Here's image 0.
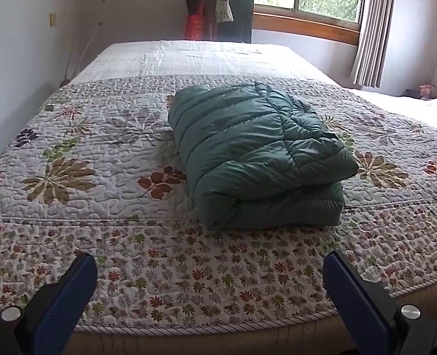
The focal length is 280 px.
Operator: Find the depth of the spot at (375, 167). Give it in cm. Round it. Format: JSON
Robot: {"estimate_cm": 47}
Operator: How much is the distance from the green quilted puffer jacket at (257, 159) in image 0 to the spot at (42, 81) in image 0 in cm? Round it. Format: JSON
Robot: {"estimate_cm": 174}
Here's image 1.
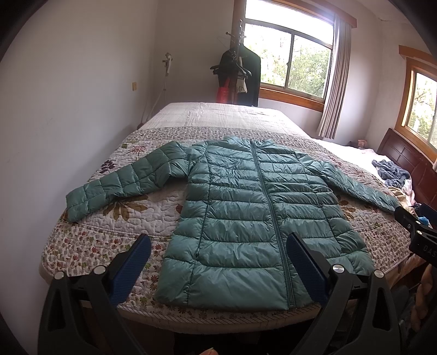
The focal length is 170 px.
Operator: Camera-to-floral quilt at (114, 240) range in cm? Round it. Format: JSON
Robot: {"estimate_cm": 29}
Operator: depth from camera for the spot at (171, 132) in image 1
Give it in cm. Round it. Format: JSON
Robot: {"estimate_cm": 73}
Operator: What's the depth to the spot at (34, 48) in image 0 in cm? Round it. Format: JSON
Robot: {"estimate_cm": 128}
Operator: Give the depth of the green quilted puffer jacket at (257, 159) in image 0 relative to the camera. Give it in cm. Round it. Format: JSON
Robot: {"estimate_cm": 30}
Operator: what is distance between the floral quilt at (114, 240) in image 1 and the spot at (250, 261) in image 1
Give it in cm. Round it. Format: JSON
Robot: {"estimate_cm": 27}
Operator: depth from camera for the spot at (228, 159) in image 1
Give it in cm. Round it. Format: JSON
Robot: {"estimate_cm": 52}
